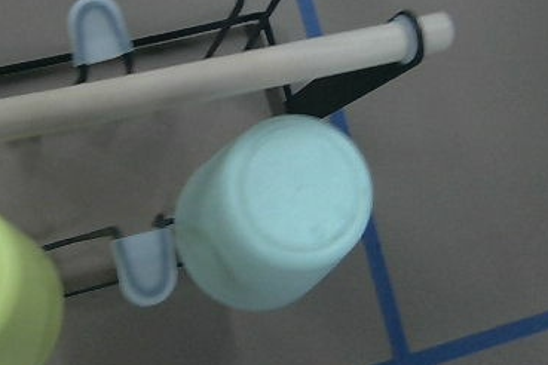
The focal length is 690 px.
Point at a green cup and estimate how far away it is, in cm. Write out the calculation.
Pixel: (276, 212)
Edges: (220, 153), (327, 272)
Apparent size = sqrt((327 - 220)**2 + (272 - 153)**2) = 160 px
True size ~ 5.9 cm
Distance = focal length * true size / apparent size = 690 * 5.9 / 160 = 25.4 cm
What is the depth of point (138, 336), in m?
0.386
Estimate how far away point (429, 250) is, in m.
0.417
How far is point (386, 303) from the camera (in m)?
0.408
